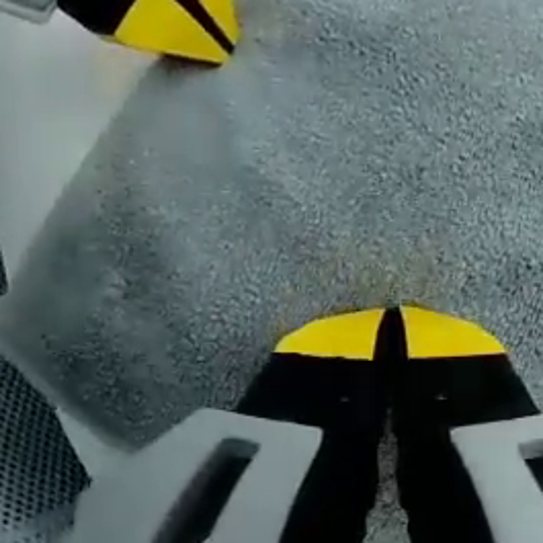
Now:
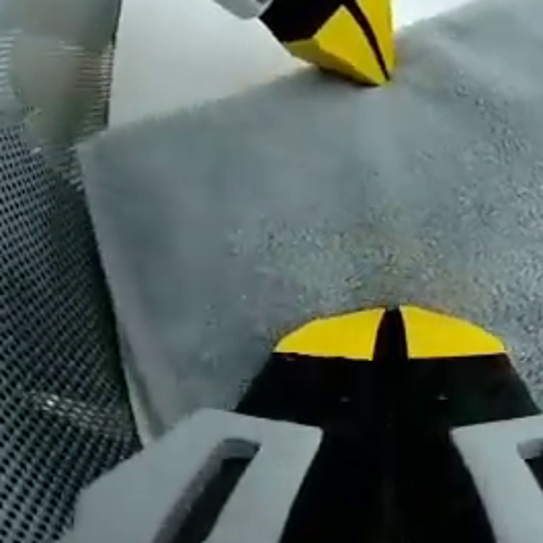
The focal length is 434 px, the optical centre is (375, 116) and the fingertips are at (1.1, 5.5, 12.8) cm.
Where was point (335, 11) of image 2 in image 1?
out of view
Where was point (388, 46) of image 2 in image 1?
[223, 4]
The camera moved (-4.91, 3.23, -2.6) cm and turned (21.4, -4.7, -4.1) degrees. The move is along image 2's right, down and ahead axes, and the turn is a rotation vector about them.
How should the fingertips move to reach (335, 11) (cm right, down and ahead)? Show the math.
Match in image 1: out of view, so can't triangulate
Depth by eye ≈ 16.5 cm
Right of the camera = (x - centre x) · depth / focal length = (335 - 375) · 16.5 / 434 = -1.5 cm
Down from the camera = (y - centre y) · depth / focal length = (11 - 116) · 16.5 / 434 = -4.0 cm
From the fingertips = (right, down, depth) - fingertips = (-1.5, -4.0, 16.5) - (1.1, 5.5, 12.8) = (-2.6, -9.5, 3.7) cm
Between the fingers? no
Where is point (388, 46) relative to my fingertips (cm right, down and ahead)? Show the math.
Match in image 1: (223, 4)
Lens distortion: too large to triangulate
Depth by eye ≈ 19.0 cm
Right of the camera = (x - centre x) · depth / focal length = (388 - 375) · 19.0 / 434 = 0.6 cm
Down from the camera = (y - centre y) · depth / focal length = (46 - 116) · 19.0 / 434 = -3.1 cm
From the fingertips = (right, down, depth) - fingertips = (0.6, -3.1, 19.0) - (1.1, 5.5, 12.8) = (-0.5, -8.6, 6.2) cm
Between the fingers? no
